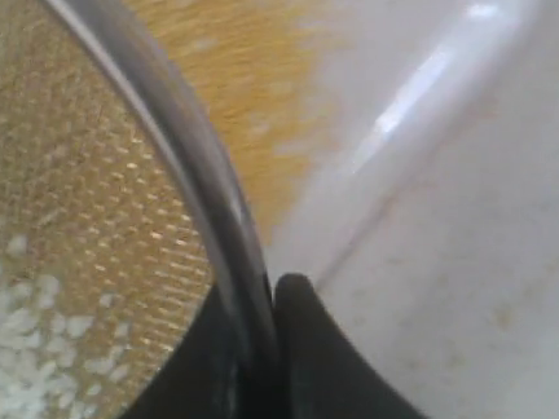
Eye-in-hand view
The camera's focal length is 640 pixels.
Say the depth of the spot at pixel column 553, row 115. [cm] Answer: About 18.7cm
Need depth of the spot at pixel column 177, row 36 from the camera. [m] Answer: About 0.183m
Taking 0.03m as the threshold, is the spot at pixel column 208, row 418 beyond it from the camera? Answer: Yes
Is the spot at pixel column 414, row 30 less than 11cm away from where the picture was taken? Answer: No
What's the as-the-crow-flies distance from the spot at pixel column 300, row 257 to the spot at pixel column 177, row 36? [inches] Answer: About 3.1in
